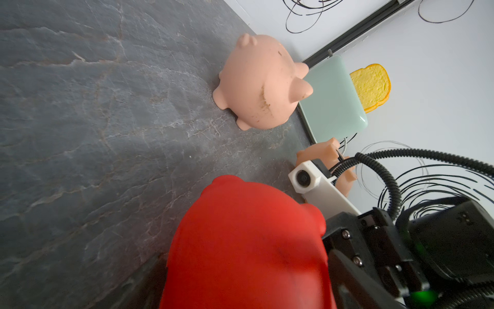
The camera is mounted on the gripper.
Question: Does the pale pink piggy bank located at (261, 89) sit on the left-hand side of the gripper in this picture? Answer yes or no.
Answer: no

Question: in my own camera frame should I move up or down so I'm pointing straight at the pale pink piggy bank located at (261, 89)
Answer: Needs to go up.

Question: Along the tool's pointing axis, how far past the tip is the pale pink piggy bank located at (261, 89)? A rough figure will do.
Answer: 15 cm from the fingertips.

